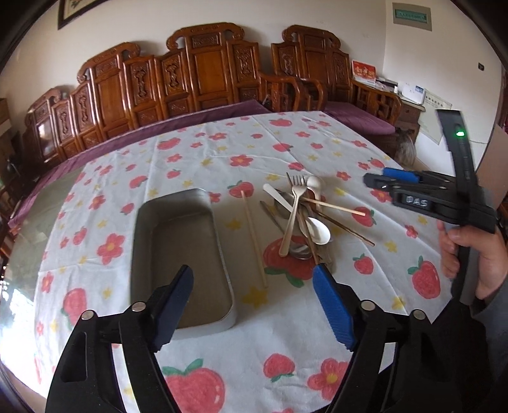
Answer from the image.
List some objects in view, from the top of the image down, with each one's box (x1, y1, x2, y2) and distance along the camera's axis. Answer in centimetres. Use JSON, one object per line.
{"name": "carved wooden armchair", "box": [271, 25, 402, 135], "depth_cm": 105.2}
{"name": "purple seat cushion", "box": [324, 102, 395, 136], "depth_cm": 90.8}
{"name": "strawberry print tablecloth", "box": [34, 112, 450, 413], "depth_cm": 18.5}
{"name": "metal spoon", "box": [307, 175, 324, 212], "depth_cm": 35.0}
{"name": "silver fork", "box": [279, 176, 307, 257], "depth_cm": 32.8}
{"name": "white plastic spoon", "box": [263, 183, 331, 245], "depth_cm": 28.2}
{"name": "rectangular metal tray", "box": [130, 189, 236, 339], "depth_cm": 31.0}
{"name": "metal spoon", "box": [260, 200, 312, 260], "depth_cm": 28.0}
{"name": "wooden chopstick", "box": [298, 206, 319, 265], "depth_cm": 31.4}

